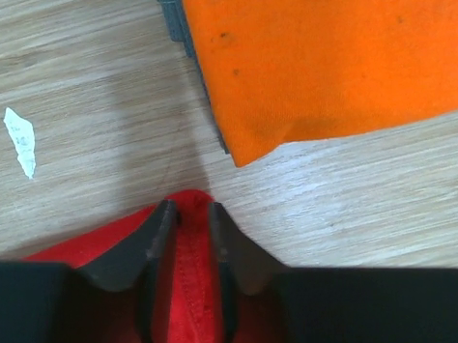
Q1. Sideways distance, fingertips to the small white scrap (cm)?
A1. About 6.8 cm left, I think.

Q2. how far is the folded orange t-shirt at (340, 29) in front of gripper along the direction its pointing
(Unit: cm)
A2. Looks like 2.2 cm.

Q3. What lateral offset separates the folded orange t-shirt from the gripper's fingertips (cm)?
A3. 4.6 cm right or so.

Q4. Distance the end effector must still advance to draw even with the small white scrap (cm)?
A4. Roughly 2.3 cm ahead of the tips.

